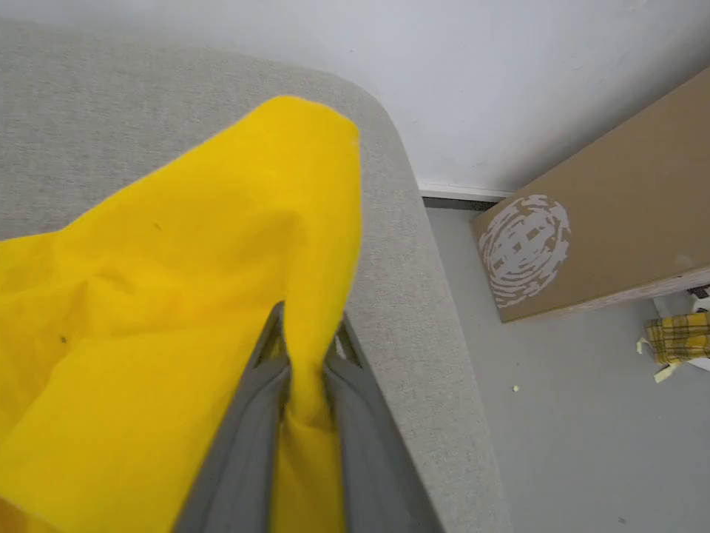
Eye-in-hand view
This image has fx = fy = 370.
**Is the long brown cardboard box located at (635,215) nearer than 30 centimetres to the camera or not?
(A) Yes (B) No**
B

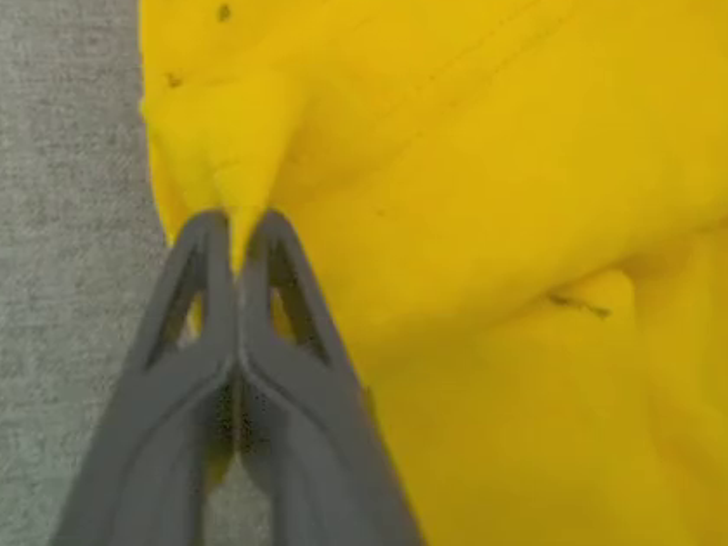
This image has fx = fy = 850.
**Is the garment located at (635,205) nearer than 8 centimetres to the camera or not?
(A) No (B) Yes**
A

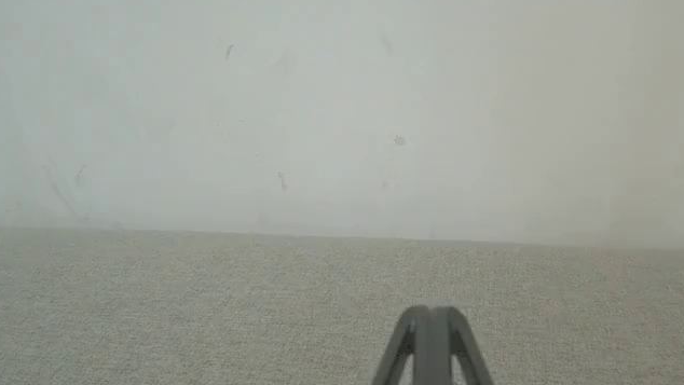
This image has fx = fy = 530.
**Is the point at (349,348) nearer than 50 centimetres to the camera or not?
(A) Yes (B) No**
A

